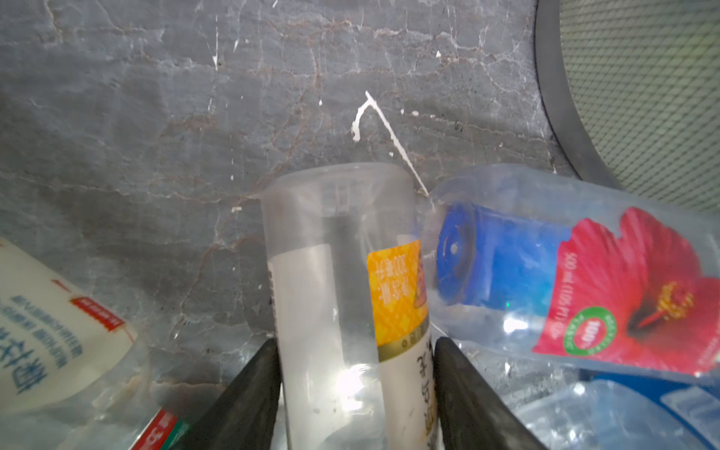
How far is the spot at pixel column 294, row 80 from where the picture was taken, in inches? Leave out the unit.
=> 5.0
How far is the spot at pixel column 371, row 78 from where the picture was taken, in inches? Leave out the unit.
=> 5.2
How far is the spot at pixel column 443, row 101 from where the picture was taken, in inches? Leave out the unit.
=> 5.4
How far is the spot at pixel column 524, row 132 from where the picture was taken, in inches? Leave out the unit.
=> 5.7
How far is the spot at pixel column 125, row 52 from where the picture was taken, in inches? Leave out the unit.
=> 4.6
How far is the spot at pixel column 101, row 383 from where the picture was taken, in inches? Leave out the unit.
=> 3.5
